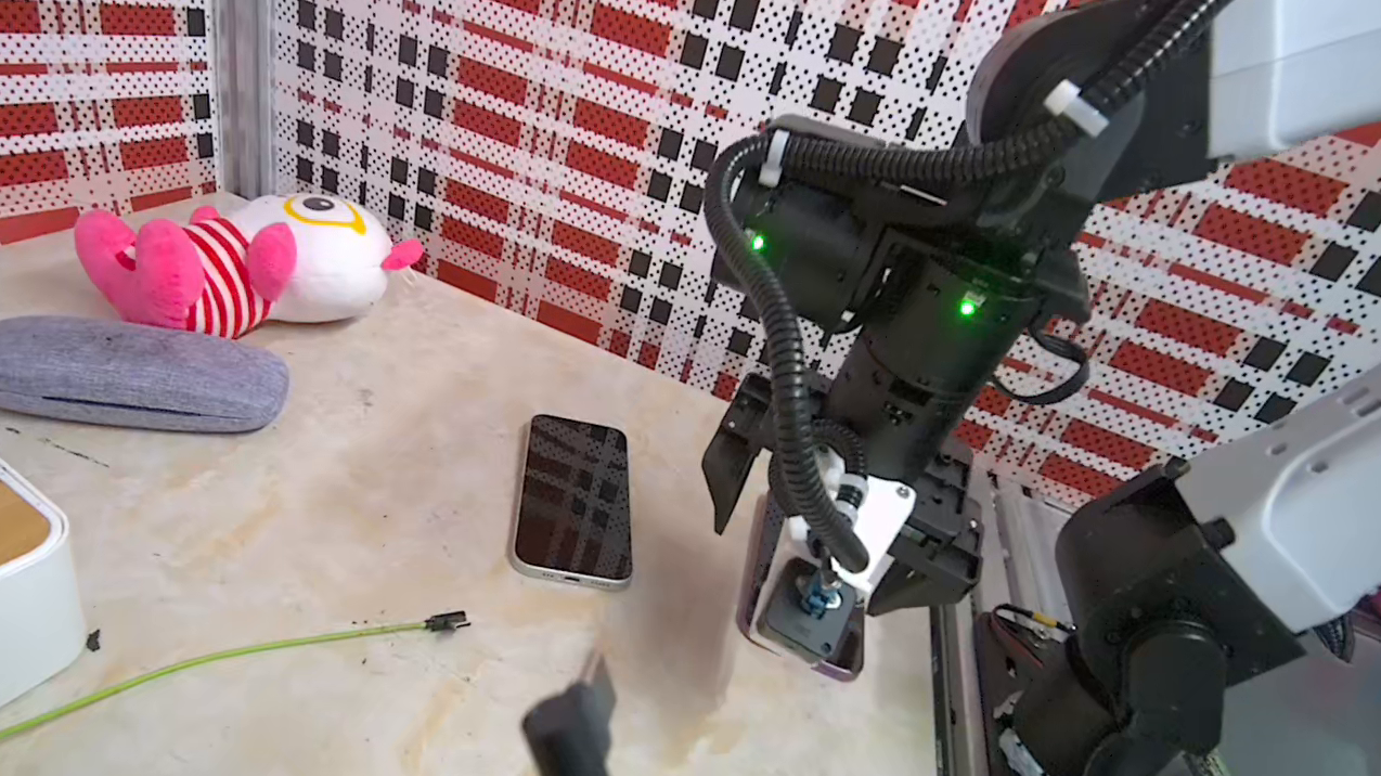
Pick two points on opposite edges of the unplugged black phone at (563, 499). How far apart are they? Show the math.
Real span: about 6.9 cm
Opposite edges: (521, 494), (629, 508)
Apparent span = sqrt((629 - 521)^2 + (508 - 494)^2) = 109 px
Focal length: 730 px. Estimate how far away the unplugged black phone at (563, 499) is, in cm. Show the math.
Depth = focal length * real span / apparent span = 730 * 6.9 / 109 = 46.2 cm
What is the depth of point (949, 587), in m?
0.356
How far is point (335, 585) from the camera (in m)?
0.368
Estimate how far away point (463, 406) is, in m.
0.523
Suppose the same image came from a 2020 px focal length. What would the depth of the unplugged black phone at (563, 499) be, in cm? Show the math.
Depth = focal length * real span / apparent span = 2020 * 6.9 / 109 = 127.9 cm
